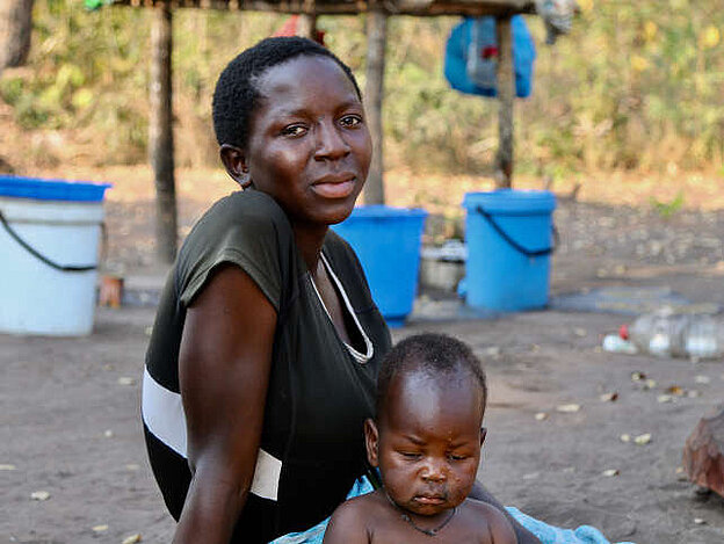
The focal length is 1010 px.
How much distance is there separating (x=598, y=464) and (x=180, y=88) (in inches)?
464

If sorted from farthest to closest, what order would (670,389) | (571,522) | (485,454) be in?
(670,389)
(485,454)
(571,522)

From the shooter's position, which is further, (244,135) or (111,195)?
(111,195)

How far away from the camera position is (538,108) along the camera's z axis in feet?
51.0

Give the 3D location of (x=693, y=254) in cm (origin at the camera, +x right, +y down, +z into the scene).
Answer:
(312, -16, 947)

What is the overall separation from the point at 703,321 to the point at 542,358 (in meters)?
0.93

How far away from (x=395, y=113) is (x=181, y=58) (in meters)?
3.12

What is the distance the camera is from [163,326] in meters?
1.83

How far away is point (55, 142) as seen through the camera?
14.5 metres

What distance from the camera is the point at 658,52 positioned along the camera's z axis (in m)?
14.8

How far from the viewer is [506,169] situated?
7902 millimetres

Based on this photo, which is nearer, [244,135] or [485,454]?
[244,135]

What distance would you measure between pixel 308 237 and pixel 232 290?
32cm

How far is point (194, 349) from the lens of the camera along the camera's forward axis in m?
1.66

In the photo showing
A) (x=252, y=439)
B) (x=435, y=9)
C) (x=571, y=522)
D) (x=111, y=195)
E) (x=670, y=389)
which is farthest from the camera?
(x=111, y=195)

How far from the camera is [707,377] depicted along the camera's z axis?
507cm

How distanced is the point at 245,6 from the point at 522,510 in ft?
16.3

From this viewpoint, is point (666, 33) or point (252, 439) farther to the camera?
point (666, 33)

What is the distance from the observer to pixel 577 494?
338 cm

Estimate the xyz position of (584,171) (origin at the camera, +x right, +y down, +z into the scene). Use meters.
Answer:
(3.35, -1.52, 15.17)

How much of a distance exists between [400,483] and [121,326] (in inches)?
188

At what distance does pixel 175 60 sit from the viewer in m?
14.2

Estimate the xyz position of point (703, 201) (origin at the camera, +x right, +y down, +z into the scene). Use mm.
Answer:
(4422, -916, 13008)
